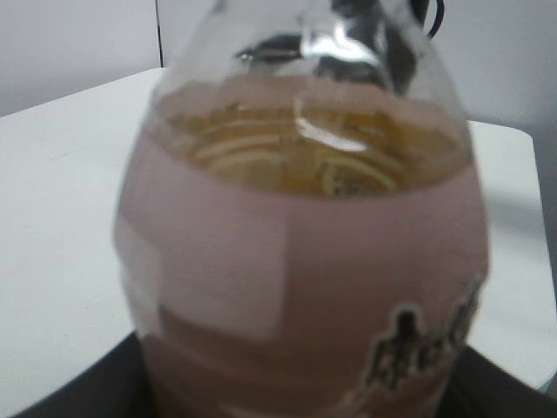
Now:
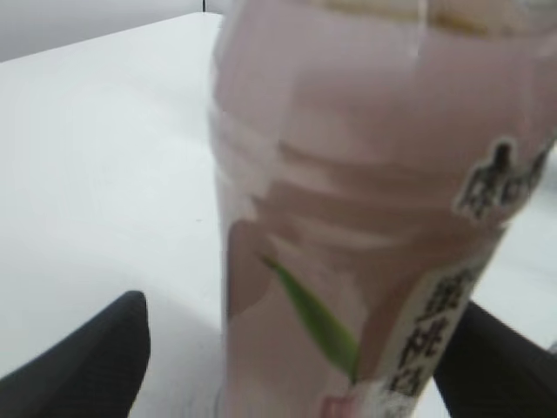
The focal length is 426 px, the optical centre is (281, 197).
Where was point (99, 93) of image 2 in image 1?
[35, 163]
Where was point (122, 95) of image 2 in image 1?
[60, 162]
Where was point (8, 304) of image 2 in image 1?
out of view
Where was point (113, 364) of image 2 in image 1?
on the gripper
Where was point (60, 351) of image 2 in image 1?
on the gripper
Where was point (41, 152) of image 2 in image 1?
out of view
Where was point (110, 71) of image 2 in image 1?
[47, 138]
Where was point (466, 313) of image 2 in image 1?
on the gripper
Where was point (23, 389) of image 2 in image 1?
on the gripper
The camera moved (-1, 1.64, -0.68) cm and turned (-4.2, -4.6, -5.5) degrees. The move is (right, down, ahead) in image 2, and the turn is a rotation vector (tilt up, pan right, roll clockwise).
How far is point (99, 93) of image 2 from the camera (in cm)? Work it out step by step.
Match in image 1: (35, 163)
Lens distortion: small
With the camera's turn undone = (35, 163) rotated by (4.2, 4.6, 5.5) degrees = (82, 112)
Shift in y = 112 - 93 = 19 px
Pixels from centre = 112 - 197 = -85 px
Depth = (focal length * move down - pixels from centre * move ahead) / shift = (426 * 1.64 - (-85) * (-0.68)) / 19 = (698.64 - 57.8) / 19 = 640.84 / 19 = 33.7 cm
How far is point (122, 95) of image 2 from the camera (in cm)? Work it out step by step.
Match in image 1: (60, 162)
Lens distortion: small
With the camera's turn undone = (60, 162) rotated by (4.2, 4.6, 5.5) degrees = (105, 113)
Shift in y = 113 - 95 = 18 px
Pixels from centre = 113 - 197 = -84 px
Depth = (focal length * move down - pixels from centre * move ahead) / shift = (426 * 1.64 - (-84) * (-0.68)) / 18 = (698.64 - 57.12) / 18 = 641.52 / 18 = 35.6 cm
